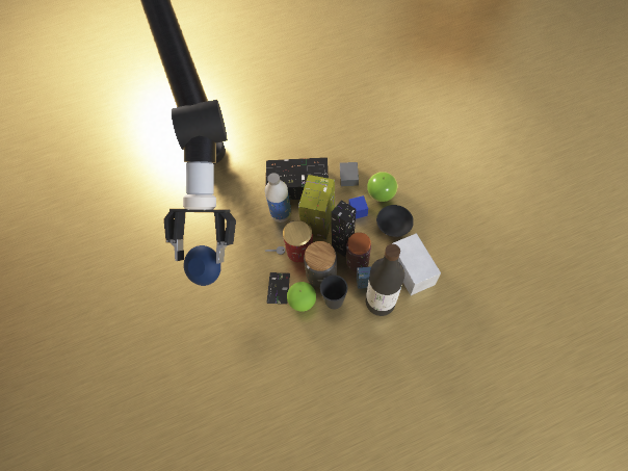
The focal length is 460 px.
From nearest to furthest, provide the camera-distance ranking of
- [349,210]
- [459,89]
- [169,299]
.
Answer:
1. [349,210]
2. [169,299]
3. [459,89]

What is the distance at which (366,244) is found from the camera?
3.676 ft

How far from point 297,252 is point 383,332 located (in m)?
0.291

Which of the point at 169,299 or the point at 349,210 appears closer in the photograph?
the point at 349,210

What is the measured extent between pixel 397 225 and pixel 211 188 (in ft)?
1.948

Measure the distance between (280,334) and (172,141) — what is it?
720 mm

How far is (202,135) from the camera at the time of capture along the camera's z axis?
83.6 centimetres

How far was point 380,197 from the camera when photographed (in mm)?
1267

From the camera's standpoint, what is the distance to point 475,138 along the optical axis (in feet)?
4.610

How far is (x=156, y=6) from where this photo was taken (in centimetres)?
93.0

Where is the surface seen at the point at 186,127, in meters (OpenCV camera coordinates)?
(-0.229, -0.194, 0.824)

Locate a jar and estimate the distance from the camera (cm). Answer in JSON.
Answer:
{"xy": [319, 262], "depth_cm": 110.6}

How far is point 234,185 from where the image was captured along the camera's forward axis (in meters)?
1.365

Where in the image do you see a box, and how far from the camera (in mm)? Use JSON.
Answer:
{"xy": [417, 264], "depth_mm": 1135}

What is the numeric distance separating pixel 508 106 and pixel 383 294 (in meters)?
0.838

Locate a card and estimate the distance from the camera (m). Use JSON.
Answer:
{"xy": [278, 288], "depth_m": 1.207}

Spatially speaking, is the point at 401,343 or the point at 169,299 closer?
the point at 401,343

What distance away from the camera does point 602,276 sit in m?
1.183

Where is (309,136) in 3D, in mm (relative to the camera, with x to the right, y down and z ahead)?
(-14, -309, 1438)

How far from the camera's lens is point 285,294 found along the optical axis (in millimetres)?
1198
